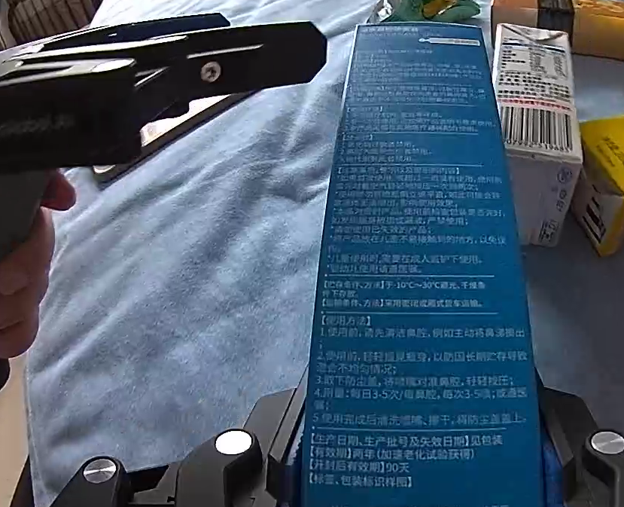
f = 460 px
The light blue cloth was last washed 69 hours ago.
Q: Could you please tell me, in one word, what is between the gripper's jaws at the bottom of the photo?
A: Box
Q: camera to the long blue box @ (x=426, y=262) distance pls
In mm, please. Answer in a sentence.
A: The long blue box @ (x=426, y=262) appears at a camera distance of 98 millimetres.
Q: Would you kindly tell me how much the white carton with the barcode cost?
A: I'm sorry, but I can't tell its price from the photo.
Q: Using depth, how far is the long blue box @ (x=426, y=262) from the point at (x=385, y=500)? In mm, please. Answer in a sentence.
A: In the real scene, the long blue box @ (x=426, y=262) and the point at (x=385, y=500) are separated by 50 millimetres, point to point.
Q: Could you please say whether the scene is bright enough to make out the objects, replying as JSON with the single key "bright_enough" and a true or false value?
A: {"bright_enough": true}
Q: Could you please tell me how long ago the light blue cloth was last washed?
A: 69 hours ago
